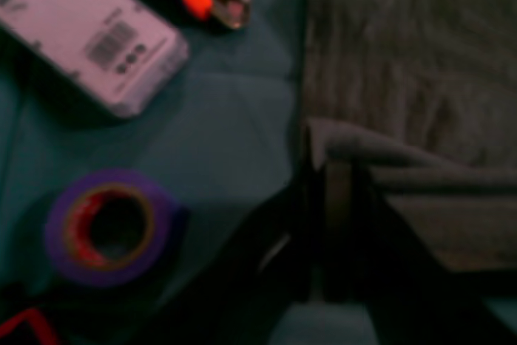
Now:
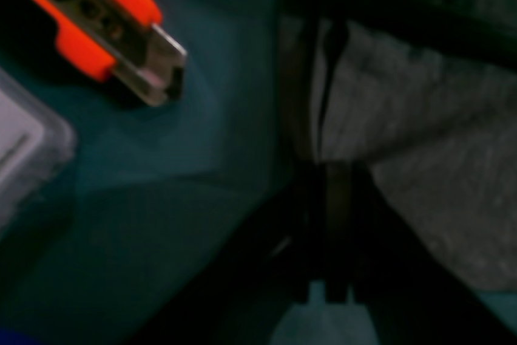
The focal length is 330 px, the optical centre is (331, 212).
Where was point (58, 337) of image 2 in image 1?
[167, 183]
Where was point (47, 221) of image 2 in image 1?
[167, 105]
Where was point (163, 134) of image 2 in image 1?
[237, 48]
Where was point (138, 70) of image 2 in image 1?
[224, 6]
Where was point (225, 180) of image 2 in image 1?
[276, 73]
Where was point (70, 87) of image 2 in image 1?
[185, 27]
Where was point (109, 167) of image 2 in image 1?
[205, 70]
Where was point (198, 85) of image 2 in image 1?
[257, 19]
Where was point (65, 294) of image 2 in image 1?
[174, 152]
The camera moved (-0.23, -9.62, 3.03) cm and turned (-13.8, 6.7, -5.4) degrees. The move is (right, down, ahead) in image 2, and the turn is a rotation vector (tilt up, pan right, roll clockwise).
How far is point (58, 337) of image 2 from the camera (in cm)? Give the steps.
Match in image 1: (167, 183)
Lens distortion: small
Corrected for the turn = (167, 183) rotated by (13.8, -6.7, 5.4) degrees = (111, 74)
Shift in y = 74 − 337 = -263 px
Pixels from centre = 74 − 212 = -138 px
Depth = (focal length × move down − pixels from centre × move ahead) / shift = (330 × (-9.62) − (-138) × 3.03) / (-263) = (-3174.6 − (-418.14)) / (-263) = -2756.46 / (-263) = 10.5 cm
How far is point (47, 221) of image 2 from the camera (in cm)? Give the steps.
Match in image 1: (167, 105)
Lens distortion: small
Corrected for the turn = (167, 105) rotated by (13.8, -6.7, 5.4) degrees = (107, -26)
Shift in y = -26 − 221 = -247 px
Pixels from centre = -26 − 212 = -238 px
Depth = (focal length × move down − pixels from centre × move ahead) / shift = (330 × (-9.62) − (-238) × 3.03) / (-247) = (-3174.6 − (-721.14)) / (-247) = -2453.46 / (-247) = 9.9 cm
